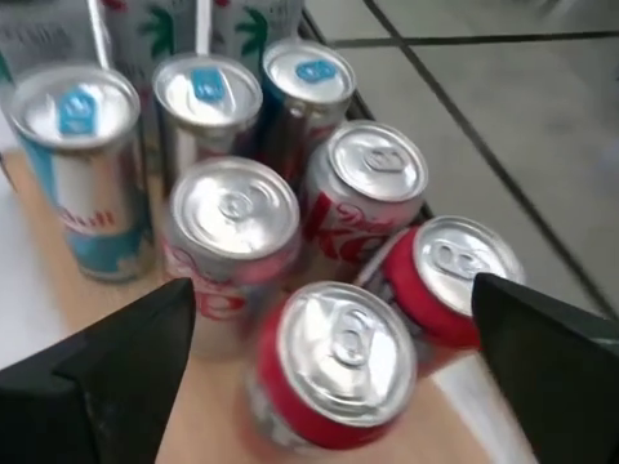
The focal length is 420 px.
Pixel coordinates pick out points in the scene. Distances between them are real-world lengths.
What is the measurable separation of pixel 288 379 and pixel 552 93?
8.770 feet

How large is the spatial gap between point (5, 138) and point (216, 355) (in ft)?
0.972

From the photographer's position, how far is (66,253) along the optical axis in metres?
0.281

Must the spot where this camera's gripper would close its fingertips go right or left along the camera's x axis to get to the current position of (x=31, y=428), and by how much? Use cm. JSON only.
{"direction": "left", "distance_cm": 3.7}

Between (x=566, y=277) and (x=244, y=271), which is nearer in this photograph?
(x=244, y=271)

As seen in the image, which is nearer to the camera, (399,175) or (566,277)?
(399,175)

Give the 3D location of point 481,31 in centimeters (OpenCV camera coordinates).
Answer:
(99.5, -116.2, 246.4)

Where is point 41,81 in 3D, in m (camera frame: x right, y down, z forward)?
(-0.121, -0.068, 0.183)

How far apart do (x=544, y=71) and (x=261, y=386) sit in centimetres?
282.3

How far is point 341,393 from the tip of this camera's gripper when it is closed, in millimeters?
57

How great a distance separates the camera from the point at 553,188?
6.221 ft

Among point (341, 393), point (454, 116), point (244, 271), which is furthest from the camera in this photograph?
point (454, 116)

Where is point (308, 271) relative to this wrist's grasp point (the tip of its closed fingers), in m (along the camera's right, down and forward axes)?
(-0.006, 0.007, 0.158)

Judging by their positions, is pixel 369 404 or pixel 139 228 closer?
pixel 369 404

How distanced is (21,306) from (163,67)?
0.213 meters

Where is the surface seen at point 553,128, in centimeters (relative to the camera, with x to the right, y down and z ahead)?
(122.2, -52.0, 214.8)

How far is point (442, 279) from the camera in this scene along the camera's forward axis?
193mm

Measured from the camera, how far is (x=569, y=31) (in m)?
2.740

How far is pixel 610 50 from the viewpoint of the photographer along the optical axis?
9.149 ft

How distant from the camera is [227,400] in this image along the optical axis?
0.841ft

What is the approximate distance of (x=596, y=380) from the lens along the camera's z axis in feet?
0.238

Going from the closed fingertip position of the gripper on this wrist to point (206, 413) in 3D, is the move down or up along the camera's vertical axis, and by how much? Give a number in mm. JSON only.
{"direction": "down", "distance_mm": 91}

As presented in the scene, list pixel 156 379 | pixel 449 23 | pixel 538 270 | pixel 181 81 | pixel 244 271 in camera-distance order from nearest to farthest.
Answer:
pixel 156 379
pixel 244 271
pixel 181 81
pixel 538 270
pixel 449 23

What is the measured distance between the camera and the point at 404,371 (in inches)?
6.37

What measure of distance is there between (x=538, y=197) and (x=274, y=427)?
1.952 meters

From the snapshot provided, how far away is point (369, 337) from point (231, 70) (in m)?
0.151

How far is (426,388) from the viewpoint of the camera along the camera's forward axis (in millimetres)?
294
